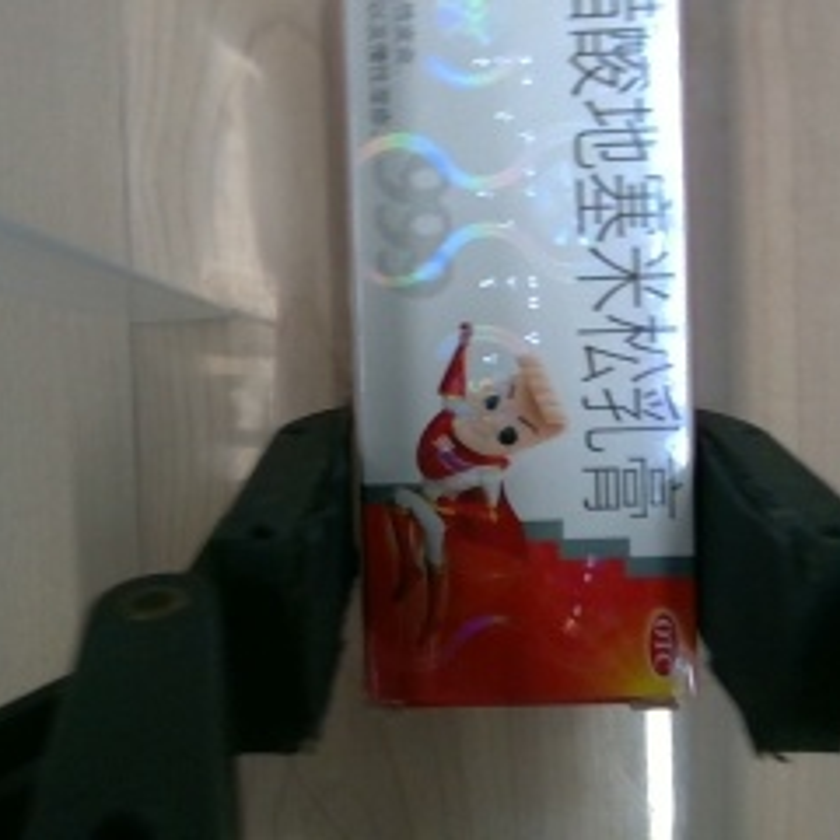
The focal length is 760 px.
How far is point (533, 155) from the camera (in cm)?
7.7
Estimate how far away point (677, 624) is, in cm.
8.0
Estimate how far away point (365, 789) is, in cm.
12.3
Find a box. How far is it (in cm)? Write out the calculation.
Location: (516, 96)
Edges: (359, 355), (688, 346)
Apparent span = √((688 − 359)² + (355 − 346)²) = 329 px
Physical span ≈ 3.4 cm
Distance from the camera = focal length × physical span / apparent span = 760 × 3.4 / 329 = 7.9 cm
